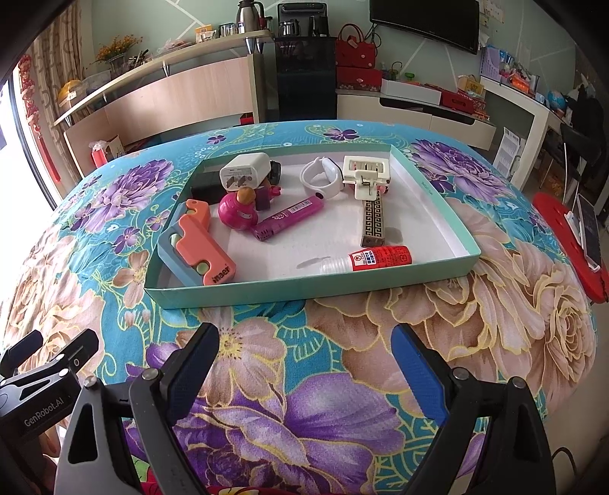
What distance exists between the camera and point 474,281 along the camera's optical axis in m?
0.180

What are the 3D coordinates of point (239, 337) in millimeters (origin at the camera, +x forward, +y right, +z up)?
(163, -47, -56)

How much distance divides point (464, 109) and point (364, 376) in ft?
6.463

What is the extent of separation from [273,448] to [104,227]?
37.1 cm

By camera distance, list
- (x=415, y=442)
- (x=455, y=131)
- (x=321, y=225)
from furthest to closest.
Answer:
(x=455, y=131) → (x=321, y=225) → (x=415, y=442)

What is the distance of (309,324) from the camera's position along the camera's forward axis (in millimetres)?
168

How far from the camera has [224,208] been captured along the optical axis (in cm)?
20.8

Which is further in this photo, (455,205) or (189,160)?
(189,160)

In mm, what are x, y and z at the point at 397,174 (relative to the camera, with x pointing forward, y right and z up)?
(305, 138, 128)

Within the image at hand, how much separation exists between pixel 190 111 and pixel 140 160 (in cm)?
115.9

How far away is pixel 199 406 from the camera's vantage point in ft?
0.416

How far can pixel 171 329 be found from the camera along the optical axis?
0.544 feet

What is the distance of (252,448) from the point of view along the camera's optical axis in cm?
11.0

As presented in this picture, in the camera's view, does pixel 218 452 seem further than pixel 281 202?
No

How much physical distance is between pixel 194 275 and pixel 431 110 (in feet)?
5.522

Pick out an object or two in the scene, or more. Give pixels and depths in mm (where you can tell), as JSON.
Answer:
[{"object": "white strap", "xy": [322, 177], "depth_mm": 297}, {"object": "white charger", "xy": [246, 171], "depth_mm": 210}, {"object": "pink round toy", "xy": [240, 215], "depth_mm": 210}, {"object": "phone", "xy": [588, 229]}, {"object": "red stool", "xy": [563, 244]}, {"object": "patterned bar", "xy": [375, 221], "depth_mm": 212}]

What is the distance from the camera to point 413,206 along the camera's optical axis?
0.831 feet

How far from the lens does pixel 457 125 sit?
1174 millimetres
